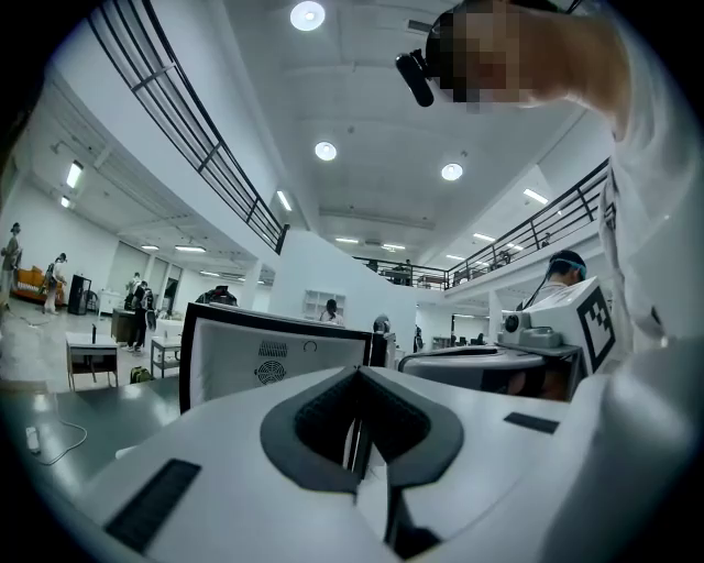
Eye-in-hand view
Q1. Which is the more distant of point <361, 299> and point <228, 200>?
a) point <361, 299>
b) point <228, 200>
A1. a)

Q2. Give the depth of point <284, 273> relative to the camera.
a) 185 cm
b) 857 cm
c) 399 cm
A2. c)

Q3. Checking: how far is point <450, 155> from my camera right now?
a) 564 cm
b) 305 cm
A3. b)

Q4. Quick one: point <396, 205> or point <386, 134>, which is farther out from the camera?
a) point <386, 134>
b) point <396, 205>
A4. b)

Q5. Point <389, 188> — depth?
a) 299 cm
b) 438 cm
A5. b)

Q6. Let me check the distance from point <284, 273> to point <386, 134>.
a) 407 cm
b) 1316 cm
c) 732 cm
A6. a)

